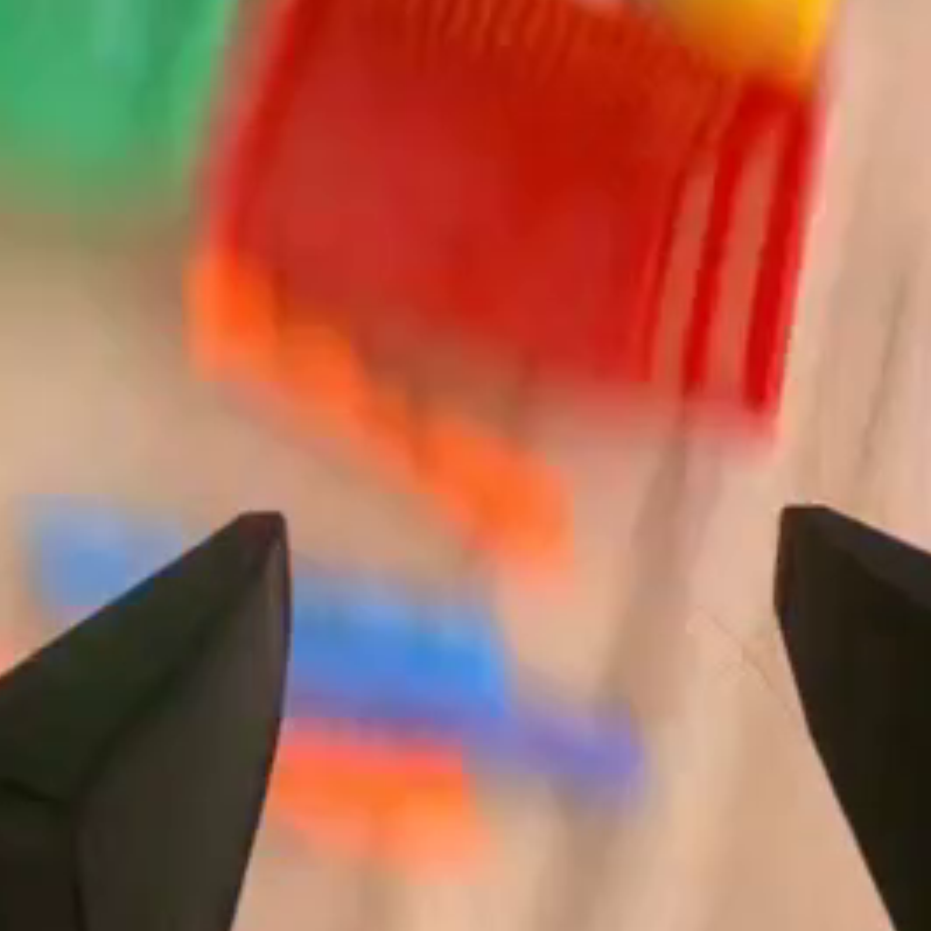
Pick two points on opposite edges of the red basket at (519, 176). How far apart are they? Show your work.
Physical size ≈ 10.4 cm
Edges: (474, 347), (607, 4)
Apparent size = √((607 - 474)² + (347 - 4)²) = 368 px
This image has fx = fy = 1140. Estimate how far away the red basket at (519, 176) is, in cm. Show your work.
Depth = focal length × physical size / apparent size = 1140 × 10.4 / 368 = 32.2 cm
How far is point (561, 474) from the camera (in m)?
0.314
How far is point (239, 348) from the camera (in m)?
0.288
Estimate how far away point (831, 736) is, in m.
0.095
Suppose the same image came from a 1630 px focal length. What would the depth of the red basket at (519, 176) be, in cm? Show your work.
Depth = focal length × physical size / apparent size = 1630 × 10.4 / 368 = 46.1 cm
